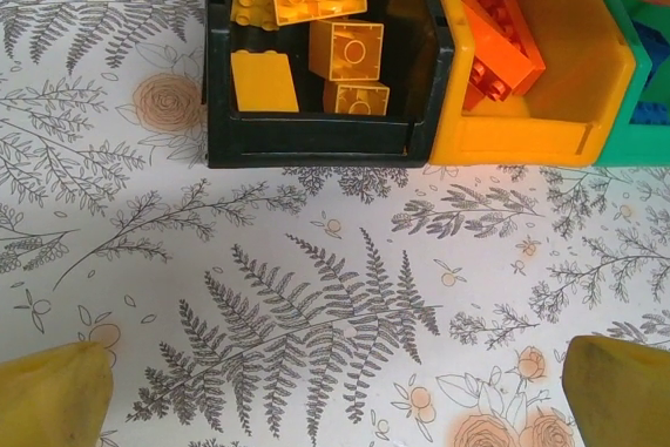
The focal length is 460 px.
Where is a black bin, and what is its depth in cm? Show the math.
Pixel: (309, 136)
Endpoints: (207, 39), (451, 37)
Span in the image = √((451 − 207)² + (39 − 37)²) = 244 px
Actual span ≈ 11.9 cm
Depth = focal length × actual span / span in the image = 460 × 11.9 / 244 = 22.4 cm
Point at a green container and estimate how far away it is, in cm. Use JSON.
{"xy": [635, 144], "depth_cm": 29.5}
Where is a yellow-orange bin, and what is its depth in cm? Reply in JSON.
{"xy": [556, 124], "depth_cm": 27.3}
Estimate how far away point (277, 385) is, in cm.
21.6
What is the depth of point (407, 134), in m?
0.246
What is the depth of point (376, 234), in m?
0.263
